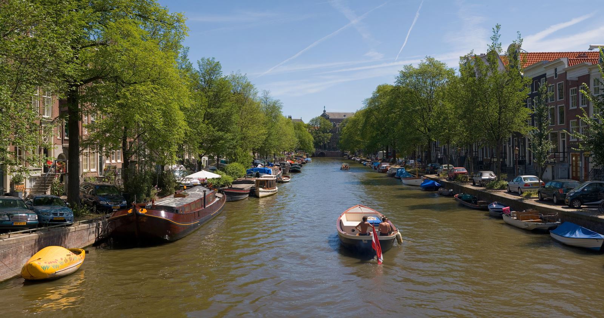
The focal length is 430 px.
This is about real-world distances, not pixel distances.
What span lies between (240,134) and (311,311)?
45932 mm

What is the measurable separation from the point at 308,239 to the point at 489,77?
25821mm

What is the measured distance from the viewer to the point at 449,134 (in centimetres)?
5603

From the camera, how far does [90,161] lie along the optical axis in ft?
139

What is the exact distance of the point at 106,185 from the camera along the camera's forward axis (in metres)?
28.5

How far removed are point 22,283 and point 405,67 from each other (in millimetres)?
62016

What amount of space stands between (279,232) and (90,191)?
42.8 ft

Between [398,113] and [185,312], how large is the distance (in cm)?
5949

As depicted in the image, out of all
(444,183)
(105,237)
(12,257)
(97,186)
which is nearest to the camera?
(12,257)

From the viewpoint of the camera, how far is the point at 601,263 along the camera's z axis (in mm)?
17859

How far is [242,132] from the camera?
6512 cm

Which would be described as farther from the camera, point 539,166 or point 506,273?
point 539,166

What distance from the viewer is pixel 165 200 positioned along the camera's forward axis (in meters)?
25.4

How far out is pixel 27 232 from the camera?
17.5m

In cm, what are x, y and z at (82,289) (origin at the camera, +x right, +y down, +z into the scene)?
(-799, 476, 1552)

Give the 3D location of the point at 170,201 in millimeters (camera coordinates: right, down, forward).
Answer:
(-7768, 2489, 25078)

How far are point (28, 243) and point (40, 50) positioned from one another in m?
7.52

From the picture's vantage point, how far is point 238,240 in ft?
79.0

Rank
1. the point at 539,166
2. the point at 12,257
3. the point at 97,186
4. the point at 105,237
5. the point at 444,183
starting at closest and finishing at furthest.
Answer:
1. the point at 12,257
2. the point at 105,237
3. the point at 97,186
4. the point at 539,166
5. the point at 444,183

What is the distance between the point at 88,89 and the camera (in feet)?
76.7

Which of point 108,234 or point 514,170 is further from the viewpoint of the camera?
point 514,170

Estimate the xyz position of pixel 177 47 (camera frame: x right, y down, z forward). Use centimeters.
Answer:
(-982, -882, 3362)
